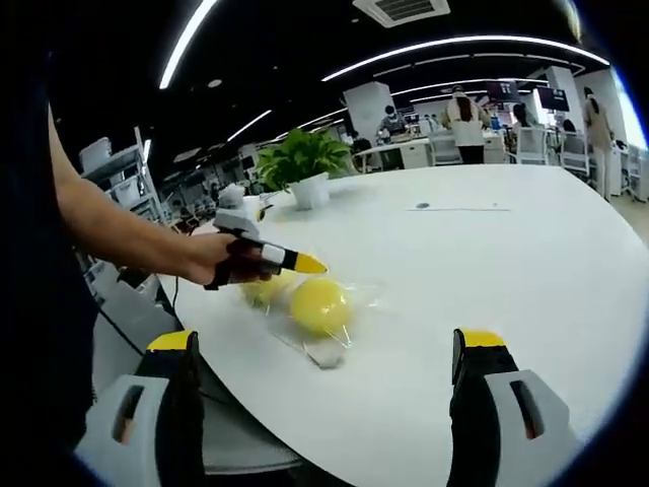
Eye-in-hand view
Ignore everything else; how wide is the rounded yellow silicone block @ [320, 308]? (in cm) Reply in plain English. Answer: 7.7 centimetres, roughly.
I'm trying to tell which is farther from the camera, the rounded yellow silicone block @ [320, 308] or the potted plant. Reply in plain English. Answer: The farther one is the potted plant.
